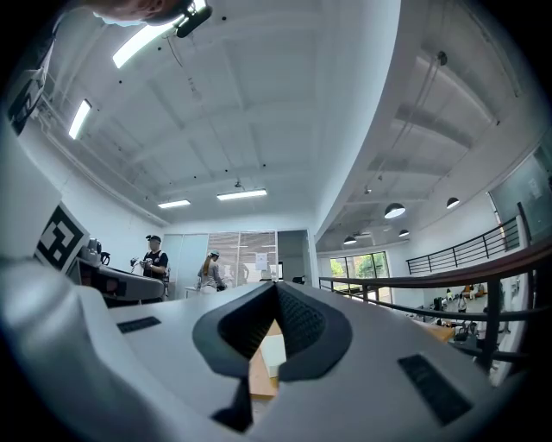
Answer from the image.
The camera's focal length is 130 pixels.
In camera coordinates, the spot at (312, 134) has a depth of 2.42 metres.
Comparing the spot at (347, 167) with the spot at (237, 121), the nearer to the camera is the spot at (347, 167).
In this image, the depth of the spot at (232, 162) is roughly 3.07 metres.
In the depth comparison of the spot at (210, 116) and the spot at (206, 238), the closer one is the spot at (210, 116).
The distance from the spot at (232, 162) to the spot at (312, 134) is 2.03 metres.
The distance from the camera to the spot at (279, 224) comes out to 3.80 metres.
